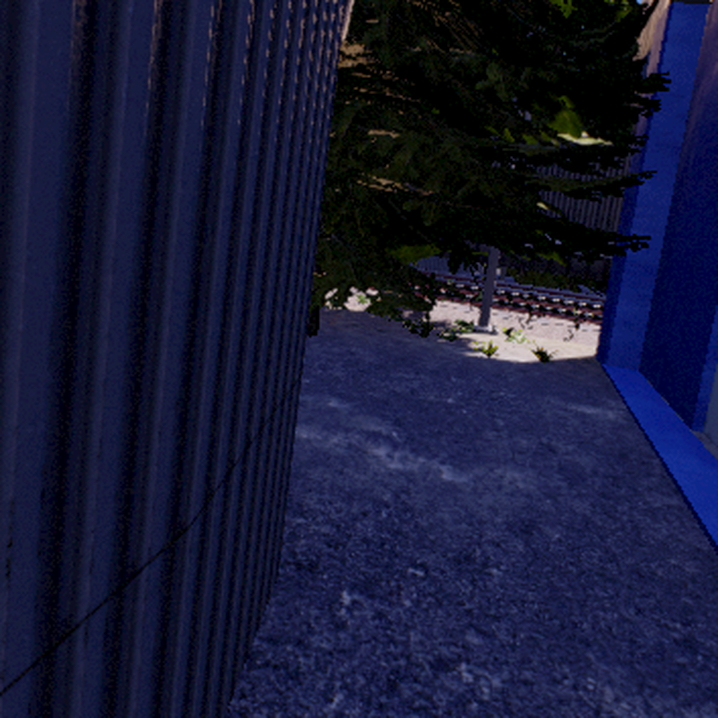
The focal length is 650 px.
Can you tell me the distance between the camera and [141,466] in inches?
48.6

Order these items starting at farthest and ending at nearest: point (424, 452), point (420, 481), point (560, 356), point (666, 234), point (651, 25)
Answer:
point (651, 25) > point (560, 356) > point (666, 234) > point (424, 452) > point (420, 481)

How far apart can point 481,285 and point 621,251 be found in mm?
8325

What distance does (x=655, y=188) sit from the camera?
8.67 meters

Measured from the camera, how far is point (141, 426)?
1.21 meters

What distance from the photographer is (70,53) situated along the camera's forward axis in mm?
846

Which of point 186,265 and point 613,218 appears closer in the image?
point 186,265

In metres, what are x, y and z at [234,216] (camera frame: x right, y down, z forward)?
(-0.27, -0.32, 1.46)

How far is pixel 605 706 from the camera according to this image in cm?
251

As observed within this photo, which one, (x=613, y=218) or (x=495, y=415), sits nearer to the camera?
(x=495, y=415)

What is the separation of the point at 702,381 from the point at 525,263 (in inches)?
409

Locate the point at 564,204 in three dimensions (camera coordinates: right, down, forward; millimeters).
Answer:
(5186, -3925, 15790)

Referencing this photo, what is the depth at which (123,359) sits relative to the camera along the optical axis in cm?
111

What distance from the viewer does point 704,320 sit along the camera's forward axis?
6369 mm

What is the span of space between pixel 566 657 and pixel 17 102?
2.82 metres

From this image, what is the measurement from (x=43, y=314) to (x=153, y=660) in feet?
2.87

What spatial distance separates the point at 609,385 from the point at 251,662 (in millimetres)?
6717

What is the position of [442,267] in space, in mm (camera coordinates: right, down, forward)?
(3325, -3668, 25079)

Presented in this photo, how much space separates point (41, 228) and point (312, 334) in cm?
804

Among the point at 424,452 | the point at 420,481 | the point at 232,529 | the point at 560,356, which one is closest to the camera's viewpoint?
the point at 232,529

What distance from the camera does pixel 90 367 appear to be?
1.03m

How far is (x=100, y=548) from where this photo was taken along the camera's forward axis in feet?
3.79

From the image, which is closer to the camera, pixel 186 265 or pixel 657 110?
pixel 186 265
